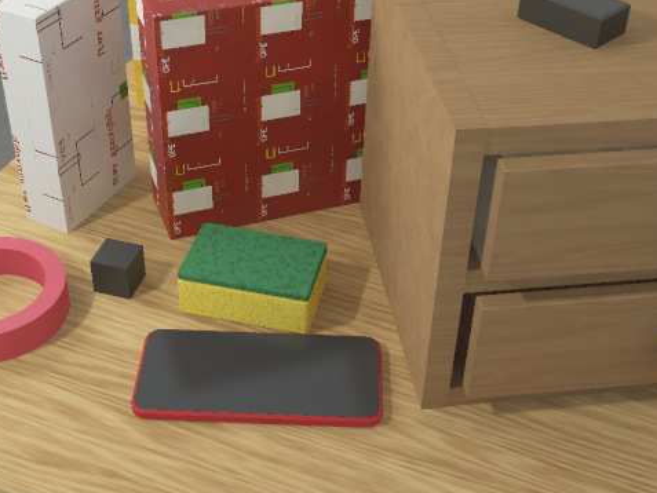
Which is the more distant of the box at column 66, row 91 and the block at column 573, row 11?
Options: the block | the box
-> the box
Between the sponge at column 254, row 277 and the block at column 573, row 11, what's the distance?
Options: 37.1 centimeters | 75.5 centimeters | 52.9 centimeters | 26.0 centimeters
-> 26.0 centimeters
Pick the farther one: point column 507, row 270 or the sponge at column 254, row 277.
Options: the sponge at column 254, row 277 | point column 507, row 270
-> the sponge at column 254, row 277
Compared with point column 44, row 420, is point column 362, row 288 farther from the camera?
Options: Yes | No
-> Yes
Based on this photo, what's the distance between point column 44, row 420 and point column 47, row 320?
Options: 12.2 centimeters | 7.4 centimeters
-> 7.4 centimeters
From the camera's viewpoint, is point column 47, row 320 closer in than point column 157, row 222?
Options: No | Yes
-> Yes
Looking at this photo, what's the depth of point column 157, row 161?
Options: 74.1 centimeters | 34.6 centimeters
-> 74.1 centimeters
